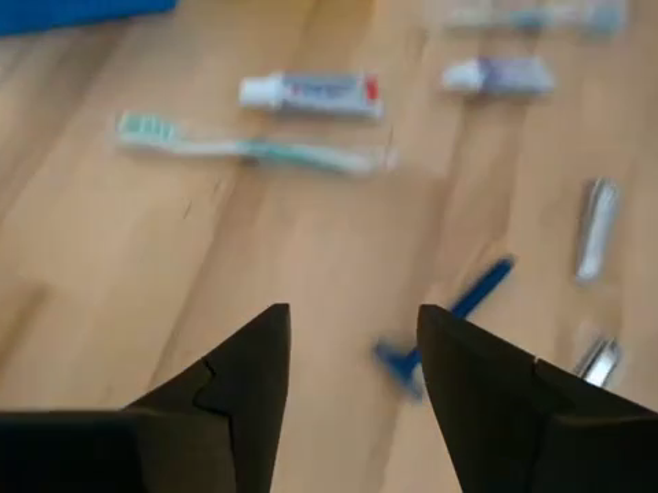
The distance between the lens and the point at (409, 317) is 27.7 centimeters.
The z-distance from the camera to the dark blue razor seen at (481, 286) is 28.4 centimeters.
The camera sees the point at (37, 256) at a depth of 24.4 centimeters.
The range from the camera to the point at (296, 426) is 24.3 centimeters.
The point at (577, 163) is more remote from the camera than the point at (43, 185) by 8.7 centimeters.
